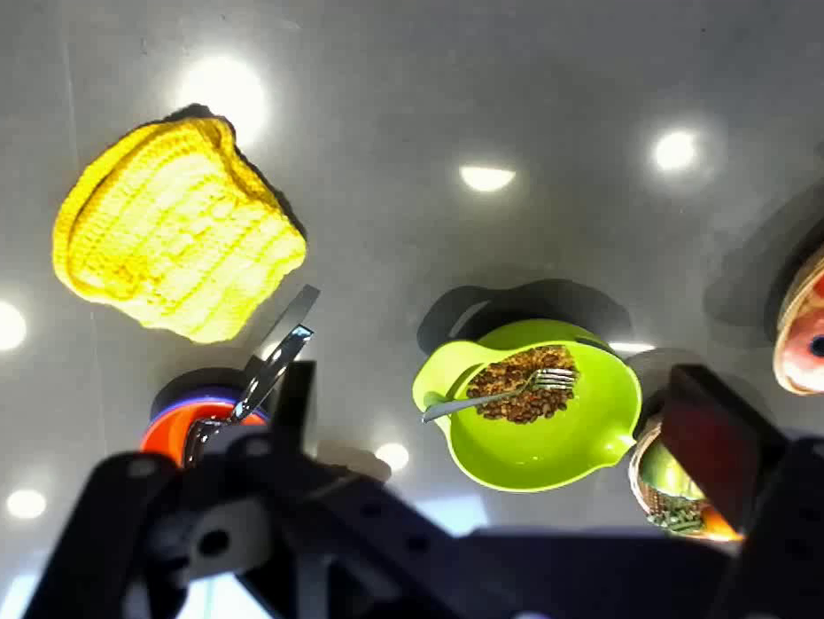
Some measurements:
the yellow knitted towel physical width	0.177 m.
